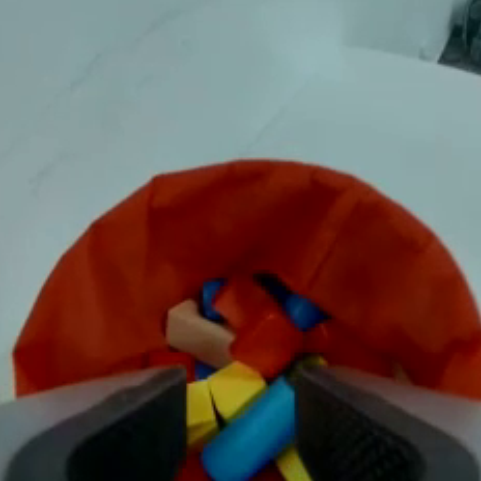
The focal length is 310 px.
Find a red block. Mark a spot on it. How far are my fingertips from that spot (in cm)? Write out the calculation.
Where the fingertips would meet: pixel (260, 361), depth ≈ 11.0 cm
Red block: pixel (266, 347), depth ≈ 15.4 cm
Forward = object depth − fingertip depth = 15.4 − 11.0 = 4.4 cm
Right of the fingertips ≈ 0.6 cm
Down from the fingertips ≈ 1.4 cm
Straight-line distance = √(forward² + right² + down²) = √(4.4² + 0.6² + 1.4²) = 4.7 cm
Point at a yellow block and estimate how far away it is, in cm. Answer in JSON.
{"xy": [293, 471], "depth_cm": 13.1}
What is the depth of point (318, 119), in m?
0.418
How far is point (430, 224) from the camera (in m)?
0.297
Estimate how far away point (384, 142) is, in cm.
37.1
